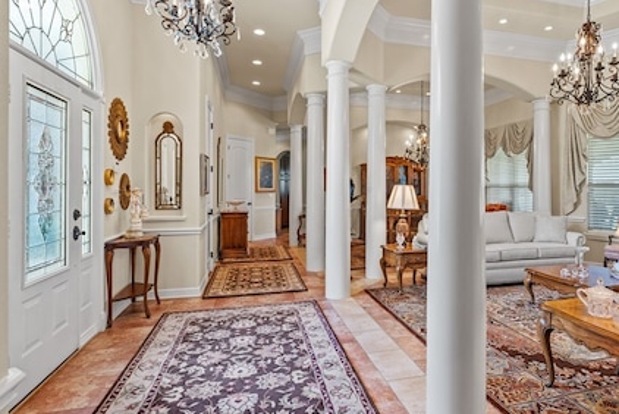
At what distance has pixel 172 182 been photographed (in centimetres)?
492

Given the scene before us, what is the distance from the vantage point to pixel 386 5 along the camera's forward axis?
195 inches

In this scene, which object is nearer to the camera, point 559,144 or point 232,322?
point 232,322

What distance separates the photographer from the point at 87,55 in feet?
12.0

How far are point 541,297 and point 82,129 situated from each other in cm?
499

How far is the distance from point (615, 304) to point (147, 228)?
4.58 metres

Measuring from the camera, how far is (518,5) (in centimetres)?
462

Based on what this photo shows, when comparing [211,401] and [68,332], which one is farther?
[68,332]

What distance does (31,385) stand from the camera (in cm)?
284

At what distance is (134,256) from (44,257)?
1312mm

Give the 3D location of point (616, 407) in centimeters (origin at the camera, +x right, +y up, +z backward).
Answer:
(180, -117, -211)

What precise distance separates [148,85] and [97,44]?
1014 mm

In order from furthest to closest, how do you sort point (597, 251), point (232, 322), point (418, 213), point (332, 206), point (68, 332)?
1. point (418, 213)
2. point (597, 251)
3. point (332, 206)
4. point (232, 322)
5. point (68, 332)

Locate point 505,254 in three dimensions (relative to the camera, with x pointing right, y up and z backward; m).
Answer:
(2.58, -0.62, -4.85)

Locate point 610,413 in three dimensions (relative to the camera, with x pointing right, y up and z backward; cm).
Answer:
(172, -117, -205)

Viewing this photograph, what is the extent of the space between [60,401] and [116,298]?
4.90 ft

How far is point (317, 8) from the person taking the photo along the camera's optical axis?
499 cm

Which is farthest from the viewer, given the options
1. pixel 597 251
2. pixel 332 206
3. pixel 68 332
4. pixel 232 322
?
pixel 597 251

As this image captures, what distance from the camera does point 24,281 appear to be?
9.24 feet

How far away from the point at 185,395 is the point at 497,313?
117 inches

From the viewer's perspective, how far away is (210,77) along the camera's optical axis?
575cm

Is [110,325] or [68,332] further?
[110,325]

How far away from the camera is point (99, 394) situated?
2735 millimetres
